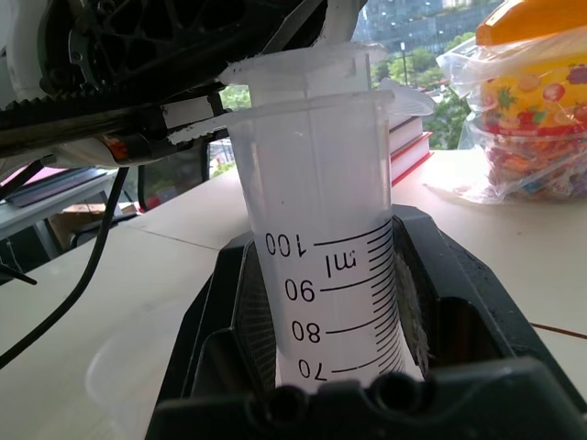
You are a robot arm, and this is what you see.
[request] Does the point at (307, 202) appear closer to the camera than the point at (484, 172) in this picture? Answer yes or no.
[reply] yes
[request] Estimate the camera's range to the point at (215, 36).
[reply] 0.072 meters
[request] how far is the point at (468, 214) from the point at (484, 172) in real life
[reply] 0.059 meters
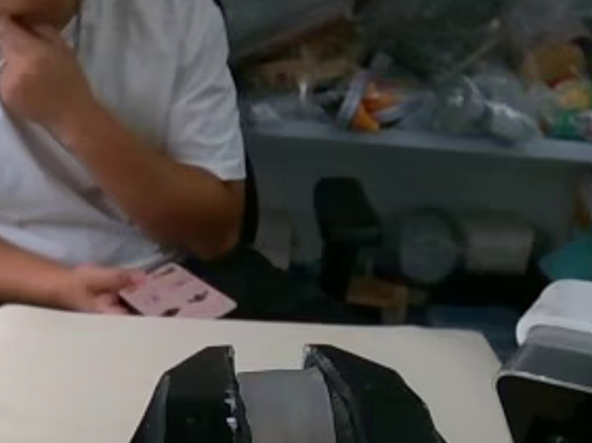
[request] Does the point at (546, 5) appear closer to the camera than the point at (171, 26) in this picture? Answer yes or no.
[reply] no
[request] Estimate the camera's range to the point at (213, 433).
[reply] 0.077 meters
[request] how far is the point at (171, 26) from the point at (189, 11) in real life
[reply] 0.031 meters
